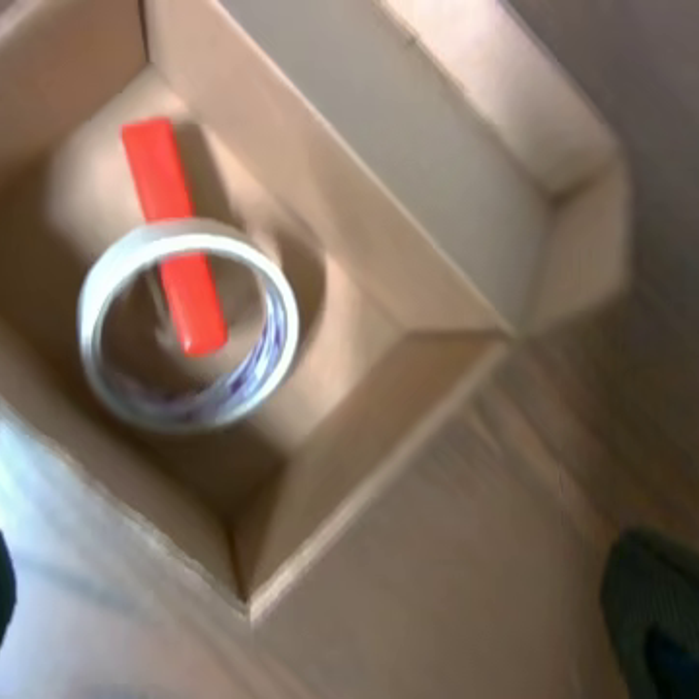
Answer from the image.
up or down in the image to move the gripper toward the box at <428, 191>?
up
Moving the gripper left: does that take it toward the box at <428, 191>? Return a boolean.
false
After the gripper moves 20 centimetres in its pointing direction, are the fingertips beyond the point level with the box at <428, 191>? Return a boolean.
true
